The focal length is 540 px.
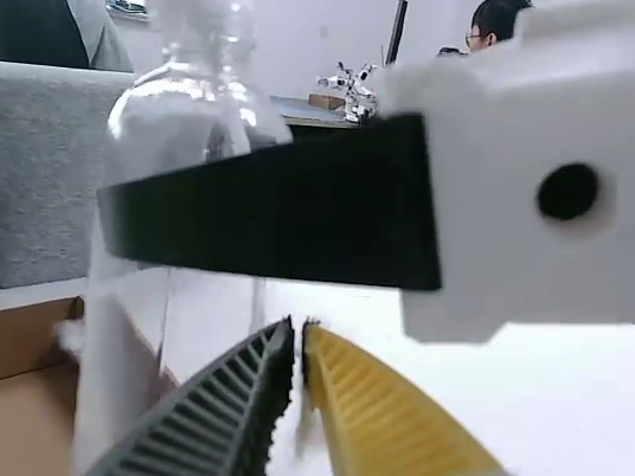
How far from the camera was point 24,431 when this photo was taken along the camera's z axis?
11.68 inches

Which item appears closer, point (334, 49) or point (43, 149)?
point (43, 149)

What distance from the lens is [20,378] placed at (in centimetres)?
33.3

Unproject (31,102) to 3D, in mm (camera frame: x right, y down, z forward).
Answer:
(-214, -102, 403)

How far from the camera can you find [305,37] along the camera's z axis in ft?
8.758

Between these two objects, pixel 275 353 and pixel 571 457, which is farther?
pixel 571 457

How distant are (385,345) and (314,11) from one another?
2.548m

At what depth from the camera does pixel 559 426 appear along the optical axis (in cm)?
35.5

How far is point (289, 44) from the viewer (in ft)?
8.688

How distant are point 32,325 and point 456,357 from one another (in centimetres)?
28.5

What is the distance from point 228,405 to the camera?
9.6 centimetres

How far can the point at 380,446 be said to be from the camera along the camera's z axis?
0.093m

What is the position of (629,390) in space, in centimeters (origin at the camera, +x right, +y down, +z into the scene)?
(24.0, 11.7, 41.5)

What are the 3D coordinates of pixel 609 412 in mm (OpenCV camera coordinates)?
(205, 122, 379)

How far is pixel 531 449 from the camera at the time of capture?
0.330 meters

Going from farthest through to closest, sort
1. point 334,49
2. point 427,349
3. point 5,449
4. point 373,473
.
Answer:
point 334,49
point 427,349
point 5,449
point 373,473

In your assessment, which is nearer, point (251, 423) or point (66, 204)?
point (251, 423)

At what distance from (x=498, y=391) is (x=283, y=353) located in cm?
29.4

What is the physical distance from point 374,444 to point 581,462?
0.299 metres

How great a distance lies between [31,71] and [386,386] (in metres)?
0.397

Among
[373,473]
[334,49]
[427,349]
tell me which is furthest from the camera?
[334,49]

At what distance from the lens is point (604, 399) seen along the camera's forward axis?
39.0 centimetres

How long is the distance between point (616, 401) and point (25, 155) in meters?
0.483
